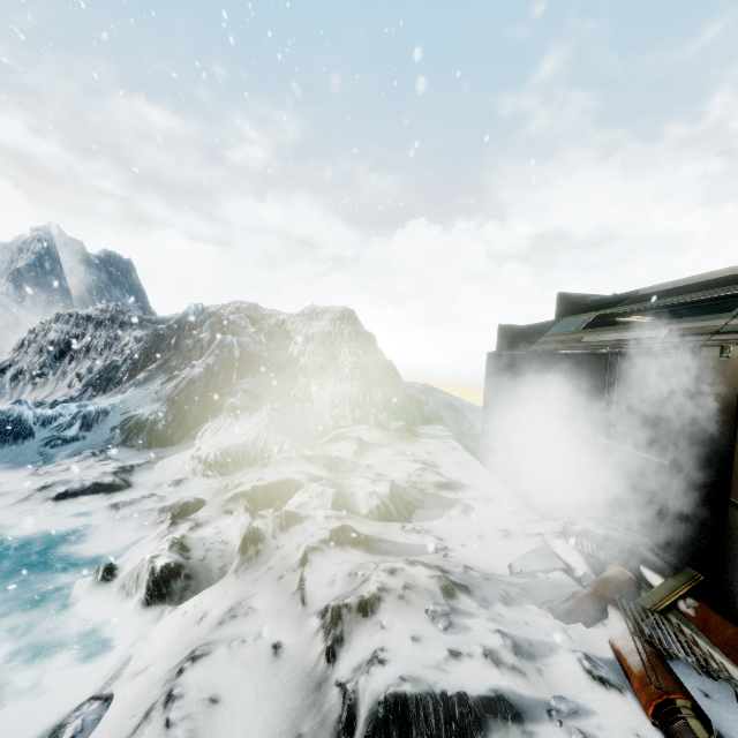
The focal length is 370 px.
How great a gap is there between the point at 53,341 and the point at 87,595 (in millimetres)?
17341

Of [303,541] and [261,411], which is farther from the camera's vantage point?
[261,411]

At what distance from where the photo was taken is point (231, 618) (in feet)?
13.3

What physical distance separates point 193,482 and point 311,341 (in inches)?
322

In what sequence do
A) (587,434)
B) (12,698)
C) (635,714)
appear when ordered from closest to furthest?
(635,714) → (12,698) → (587,434)

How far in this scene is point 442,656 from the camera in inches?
112

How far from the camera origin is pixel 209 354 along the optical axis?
47.6ft

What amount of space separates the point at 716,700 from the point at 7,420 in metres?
14.3

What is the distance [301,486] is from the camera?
723 centimetres

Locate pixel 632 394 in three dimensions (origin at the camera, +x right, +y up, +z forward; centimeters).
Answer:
(379, -37, 530)

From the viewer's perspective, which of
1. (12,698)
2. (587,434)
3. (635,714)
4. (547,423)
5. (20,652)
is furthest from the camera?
(547,423)

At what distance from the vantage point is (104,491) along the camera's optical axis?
809 centimetres

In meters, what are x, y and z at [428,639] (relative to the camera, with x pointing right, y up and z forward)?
(0.49, -2.23, 3.04)

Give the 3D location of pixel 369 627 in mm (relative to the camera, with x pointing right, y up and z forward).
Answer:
(5, -2231, 3180)

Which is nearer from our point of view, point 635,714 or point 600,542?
point 635,714

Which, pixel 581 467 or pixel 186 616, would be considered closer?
pixel 186 616

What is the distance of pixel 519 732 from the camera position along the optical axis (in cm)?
248

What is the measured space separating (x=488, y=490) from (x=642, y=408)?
130 inches

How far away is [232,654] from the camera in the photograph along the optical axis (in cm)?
346

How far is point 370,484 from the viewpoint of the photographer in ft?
22.2

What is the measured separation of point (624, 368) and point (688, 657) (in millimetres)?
3622

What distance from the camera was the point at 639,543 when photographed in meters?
4.59

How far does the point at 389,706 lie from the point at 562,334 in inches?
317
